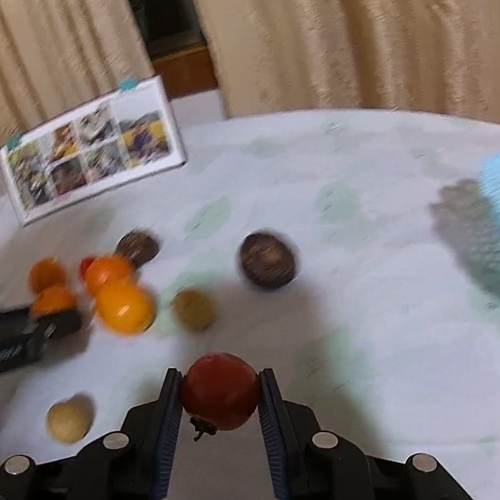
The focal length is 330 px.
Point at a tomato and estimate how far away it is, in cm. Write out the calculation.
Location: (219, 390)
Edges: (206, 354), (234, 429)
Span in the image = √((234 − 206)² + (429 − 354)²) = 80 px
Physical span ≈ 2.8 cm
Distance from the camera = focal length × physical span / span in the image = 330 × 2.8 / 80 = 11.5 cm
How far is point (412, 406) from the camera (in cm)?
13.8
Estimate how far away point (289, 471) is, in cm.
7.0
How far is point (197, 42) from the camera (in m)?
0.68
